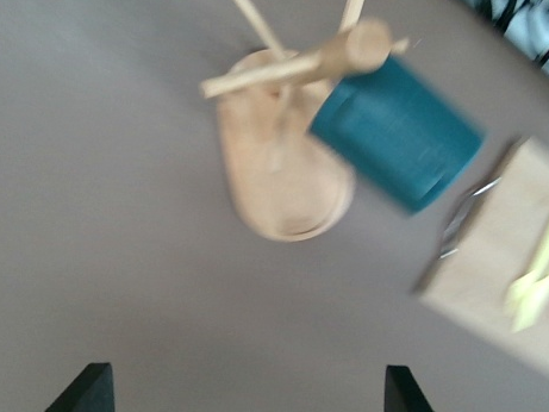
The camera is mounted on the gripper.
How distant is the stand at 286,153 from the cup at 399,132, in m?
About 0.255m apart.
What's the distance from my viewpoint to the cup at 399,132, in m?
It's about 0.278m away.
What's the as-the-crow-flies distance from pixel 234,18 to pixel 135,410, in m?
Around 0.471m.
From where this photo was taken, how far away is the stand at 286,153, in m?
It's roughly 0.525m from the lens.
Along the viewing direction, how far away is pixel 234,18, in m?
Estimated at 0.496m.
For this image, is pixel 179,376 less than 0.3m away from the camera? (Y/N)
N.
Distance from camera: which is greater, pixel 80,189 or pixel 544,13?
Pixel 544,13 is further away.
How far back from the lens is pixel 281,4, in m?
0.503m.
